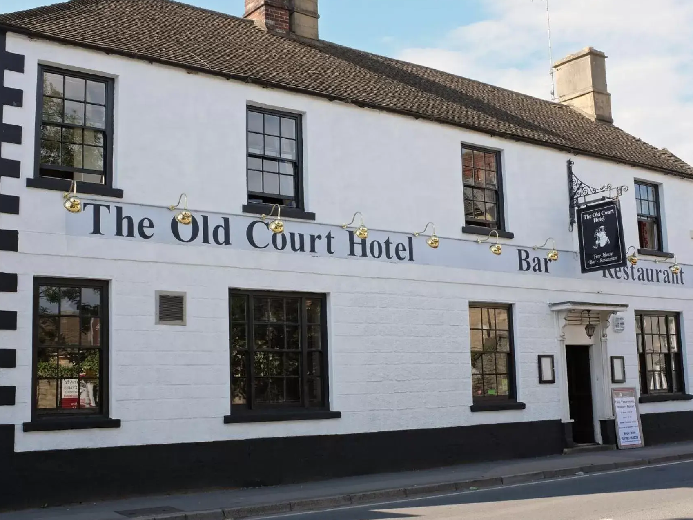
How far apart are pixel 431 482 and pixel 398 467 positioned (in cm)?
166

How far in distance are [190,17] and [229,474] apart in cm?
890

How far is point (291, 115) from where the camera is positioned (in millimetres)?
14961

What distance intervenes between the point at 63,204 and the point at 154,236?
1.42 meters

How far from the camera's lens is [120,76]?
13.0 metres

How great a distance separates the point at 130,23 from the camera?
14638mm

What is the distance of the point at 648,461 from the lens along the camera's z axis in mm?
16428

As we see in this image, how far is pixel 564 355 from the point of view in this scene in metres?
18.0

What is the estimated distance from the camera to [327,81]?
15.9 meters

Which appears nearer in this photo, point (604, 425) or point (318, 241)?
point (318, 241)

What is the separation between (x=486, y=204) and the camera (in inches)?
692

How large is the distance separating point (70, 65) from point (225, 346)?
4.83 meters

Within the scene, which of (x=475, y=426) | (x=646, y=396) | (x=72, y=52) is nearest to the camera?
(x=72, y=52)

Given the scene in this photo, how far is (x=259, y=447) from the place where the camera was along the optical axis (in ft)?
43.9

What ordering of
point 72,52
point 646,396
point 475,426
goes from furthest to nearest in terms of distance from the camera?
1. point 646,396
2. point 475,426
3. point 72,52

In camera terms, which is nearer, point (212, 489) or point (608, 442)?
point (212, 489)

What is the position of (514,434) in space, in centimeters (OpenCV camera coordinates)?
(333, 345, 1686)

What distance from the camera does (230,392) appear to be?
527 inches

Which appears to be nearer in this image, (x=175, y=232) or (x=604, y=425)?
(x=175, y=232)

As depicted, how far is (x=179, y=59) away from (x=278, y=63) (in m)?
2.51

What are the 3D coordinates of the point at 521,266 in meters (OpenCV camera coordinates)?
(3.62, 0.14, 17.58)

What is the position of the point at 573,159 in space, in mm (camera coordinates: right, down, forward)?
(5148, -2291, 19306)

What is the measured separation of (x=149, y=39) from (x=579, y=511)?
9824mm
